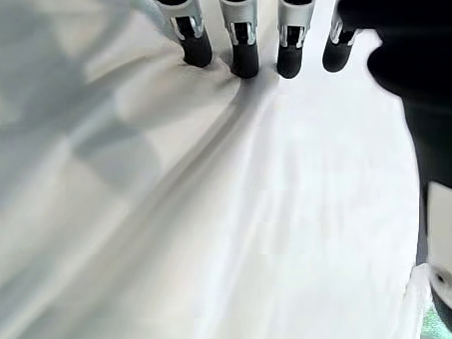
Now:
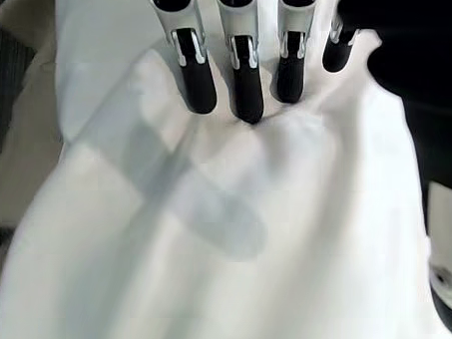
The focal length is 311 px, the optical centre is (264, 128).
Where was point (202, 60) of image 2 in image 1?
moved
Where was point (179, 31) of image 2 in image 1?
on the gripper
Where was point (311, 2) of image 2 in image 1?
on the gripper
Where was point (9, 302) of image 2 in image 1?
out of view
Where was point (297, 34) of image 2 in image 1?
on the gripper
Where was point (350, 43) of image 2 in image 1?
on the gripper
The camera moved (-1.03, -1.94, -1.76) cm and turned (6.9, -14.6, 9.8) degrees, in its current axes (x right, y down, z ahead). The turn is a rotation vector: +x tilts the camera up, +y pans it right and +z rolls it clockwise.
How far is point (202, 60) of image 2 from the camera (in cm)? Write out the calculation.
In image 1: it moved, so can't triangulate
Depth ≈ 13.2 cm
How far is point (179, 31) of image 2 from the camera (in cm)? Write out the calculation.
In image 1: it moves with the camera, so can't triangulate
Depth ≈ 12.2 cm
